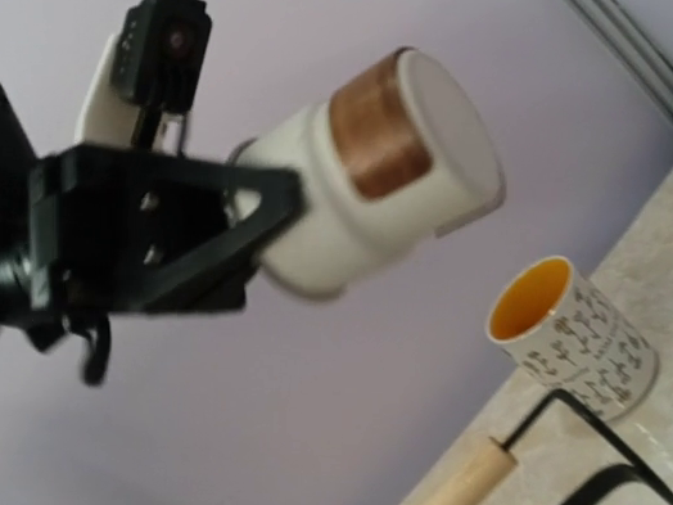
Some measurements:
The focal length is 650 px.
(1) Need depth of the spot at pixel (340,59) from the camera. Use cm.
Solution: 64.8cm
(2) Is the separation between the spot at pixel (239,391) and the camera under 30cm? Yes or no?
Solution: no
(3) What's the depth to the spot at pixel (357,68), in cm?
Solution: 65.3cm
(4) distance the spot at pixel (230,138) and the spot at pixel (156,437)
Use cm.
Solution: 31.7cm
